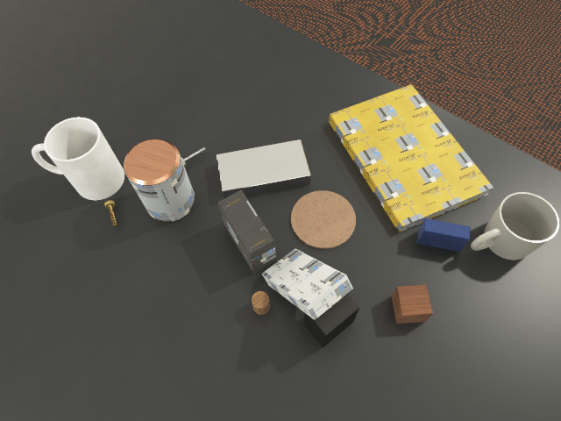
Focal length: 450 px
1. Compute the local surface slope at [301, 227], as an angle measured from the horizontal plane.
0 degrees.
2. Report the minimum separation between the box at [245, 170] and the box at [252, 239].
30 mm.
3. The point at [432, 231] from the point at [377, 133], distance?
191 mm.
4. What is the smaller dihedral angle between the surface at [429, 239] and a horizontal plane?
90 degrees.
